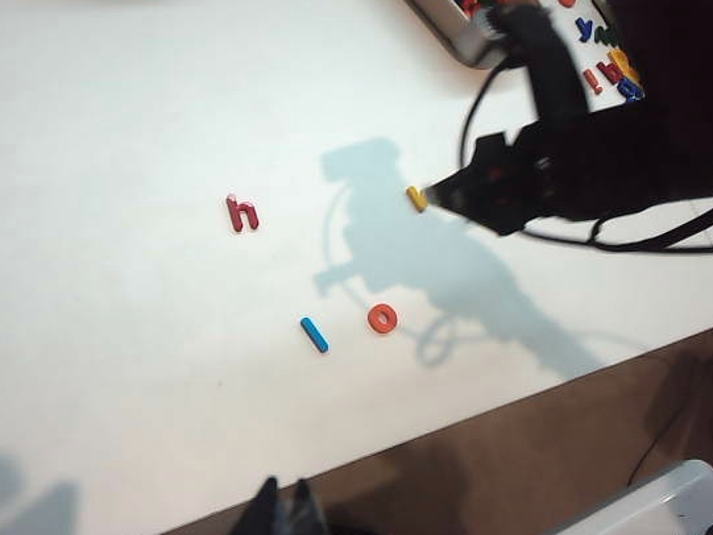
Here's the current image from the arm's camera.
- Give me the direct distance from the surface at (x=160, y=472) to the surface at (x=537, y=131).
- 32.2 cm or so.
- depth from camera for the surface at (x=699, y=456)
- It's about 147.3 cm away.
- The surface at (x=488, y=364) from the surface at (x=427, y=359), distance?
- The distance is about 5.8 cm.
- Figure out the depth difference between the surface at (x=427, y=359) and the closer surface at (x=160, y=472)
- Close to 10.1 cm.
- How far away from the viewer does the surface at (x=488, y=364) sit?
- The camera is 52.2 cm from the surface at (x=488, y=364).
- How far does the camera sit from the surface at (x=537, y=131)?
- Around 33.6 cm.
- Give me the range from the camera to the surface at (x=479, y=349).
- I'd say 52.4 cm.
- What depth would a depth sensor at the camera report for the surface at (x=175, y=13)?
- That's 53.5 cm.
